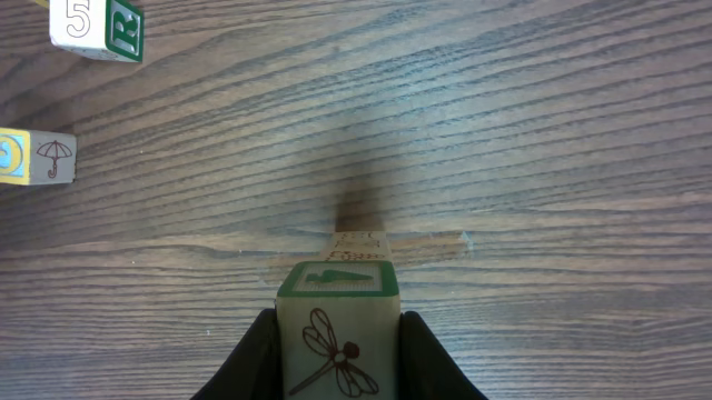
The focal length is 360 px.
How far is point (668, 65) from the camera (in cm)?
19.6
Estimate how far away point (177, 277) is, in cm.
22.7
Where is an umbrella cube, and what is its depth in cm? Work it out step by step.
Location: (38, 153)
Edges: (34, 183), (39, 131)
Apparent size = sqrt((39 - 34)^2 + (183 - 131)^2) = 52 px
Real size: about 2.9 cm
Distance from the camera = focal length * real size / apparent size = 360 * 2.9 / 52 = 20.1 cm
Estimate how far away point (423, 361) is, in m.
0.068
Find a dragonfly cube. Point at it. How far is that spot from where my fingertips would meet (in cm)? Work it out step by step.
Where the fingertips would meet: pixel (352, 331), depth: about 9.5 cm
Dragonfly cube: pixel (337, 296), depth: about 8.3 cm
Forward = object depth - fingertip depth = 8.3 - 9.5 = -1.2 cm
Right of the fingertips: about -0.3 cm
Down from the fingertips: about -1.3 cm
Total distance = sqrt(forward^2 + right^2 + down^2) = sqrt((-1.2)^2 + (-0.3)^2 + (-1.3)^2) = 1.8 cm
